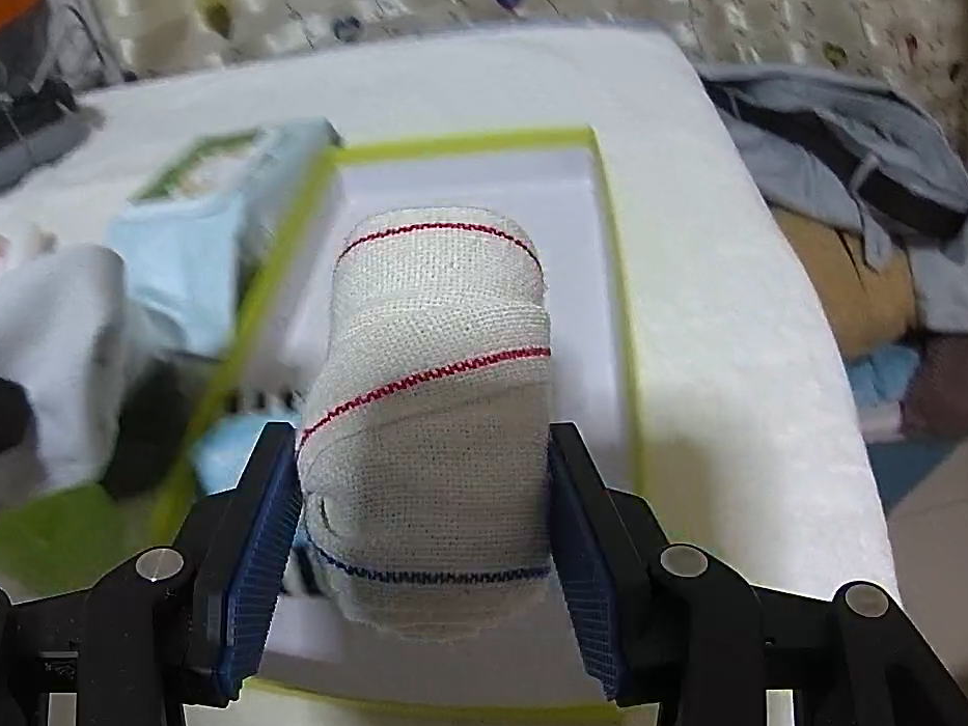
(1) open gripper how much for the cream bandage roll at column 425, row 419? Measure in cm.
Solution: 4.2 cm
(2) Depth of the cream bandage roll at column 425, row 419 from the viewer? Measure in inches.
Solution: 4.0 in
